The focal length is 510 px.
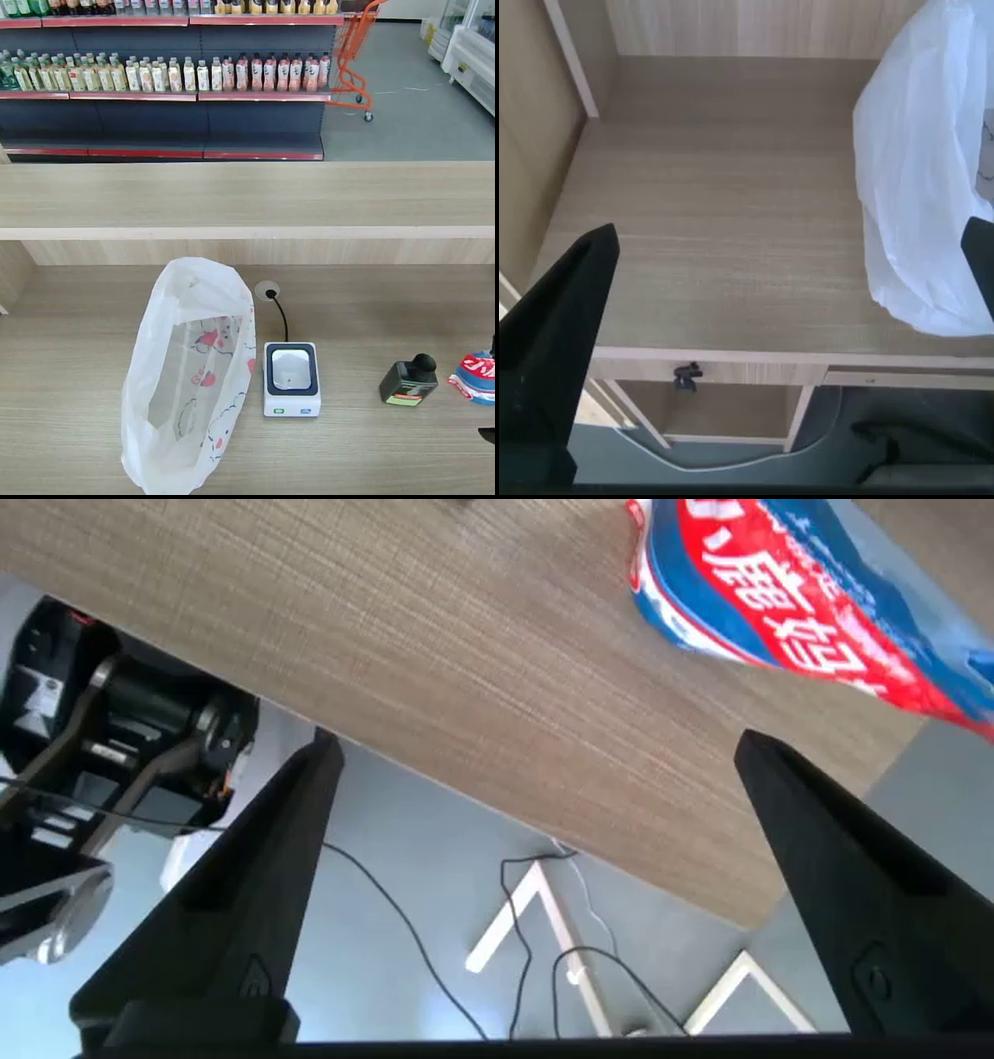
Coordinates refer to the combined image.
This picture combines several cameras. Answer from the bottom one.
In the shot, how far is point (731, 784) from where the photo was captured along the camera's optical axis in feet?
1.053

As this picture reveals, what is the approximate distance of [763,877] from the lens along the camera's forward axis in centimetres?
35.2

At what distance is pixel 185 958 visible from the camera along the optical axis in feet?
0.225

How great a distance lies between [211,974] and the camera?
0.066 m

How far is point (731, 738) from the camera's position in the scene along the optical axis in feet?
1.027

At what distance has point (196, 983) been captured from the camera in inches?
2.56

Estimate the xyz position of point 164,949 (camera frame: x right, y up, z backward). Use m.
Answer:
(-0.047, -0.024, -0.070)

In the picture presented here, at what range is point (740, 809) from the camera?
0.330m

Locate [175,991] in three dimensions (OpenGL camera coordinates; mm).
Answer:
(-41, -28, -64)

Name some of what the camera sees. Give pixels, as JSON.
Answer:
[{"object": "tabletop", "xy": [465, 640]}, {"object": "blue-and-red snack packet", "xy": [808, 593]}]

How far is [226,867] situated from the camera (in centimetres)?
8.5
